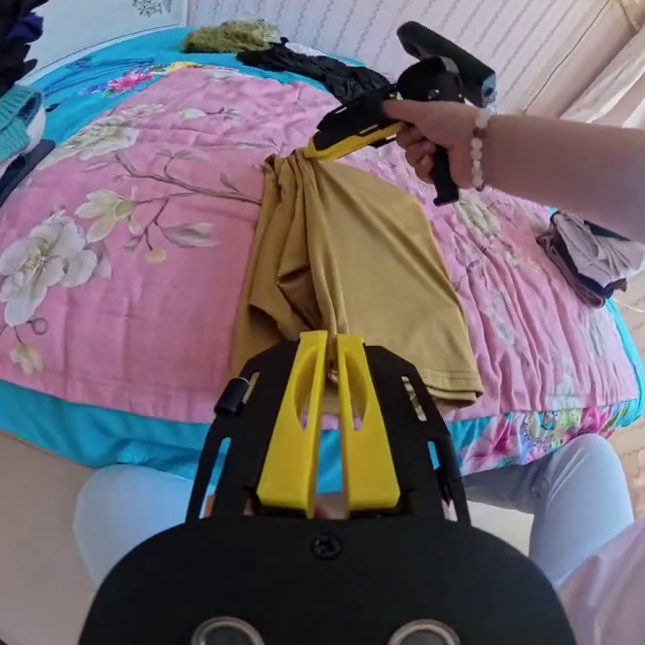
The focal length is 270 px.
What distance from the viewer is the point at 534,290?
472 millimetres

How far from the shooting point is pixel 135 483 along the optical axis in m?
0.194

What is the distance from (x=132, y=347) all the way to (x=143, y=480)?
125mm

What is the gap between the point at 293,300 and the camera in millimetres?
249

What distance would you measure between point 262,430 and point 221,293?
20.0 cm

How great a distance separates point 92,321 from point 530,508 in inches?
33.33

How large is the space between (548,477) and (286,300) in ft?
2.063

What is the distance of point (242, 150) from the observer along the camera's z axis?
36.6 cm

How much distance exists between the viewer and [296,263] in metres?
0.265

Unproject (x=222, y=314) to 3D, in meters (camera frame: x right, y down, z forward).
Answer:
(-0.091, -0.008, 0.242)

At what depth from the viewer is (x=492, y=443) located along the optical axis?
1.040 feet

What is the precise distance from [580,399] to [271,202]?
2.205 feet

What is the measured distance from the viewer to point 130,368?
0.201 meters

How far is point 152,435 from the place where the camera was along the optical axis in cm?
20.9

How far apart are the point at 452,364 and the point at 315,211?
0.235m

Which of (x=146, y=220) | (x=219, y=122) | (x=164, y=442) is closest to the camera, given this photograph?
(x=164, y=442)

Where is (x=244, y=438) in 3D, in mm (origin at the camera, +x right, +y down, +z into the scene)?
(-23, 33, 73)

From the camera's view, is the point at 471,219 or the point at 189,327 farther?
the point at 471,219

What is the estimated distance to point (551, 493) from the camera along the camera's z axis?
1.126 feet

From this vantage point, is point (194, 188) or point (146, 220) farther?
point (194, 188)

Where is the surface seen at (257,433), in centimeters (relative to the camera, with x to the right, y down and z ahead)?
(-1.9, 3.2, 7.5)

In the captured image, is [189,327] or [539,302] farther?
[539,302]

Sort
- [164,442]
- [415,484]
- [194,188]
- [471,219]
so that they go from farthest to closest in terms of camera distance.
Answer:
[471,219]
[194,188]
[164,442]
[415,484]
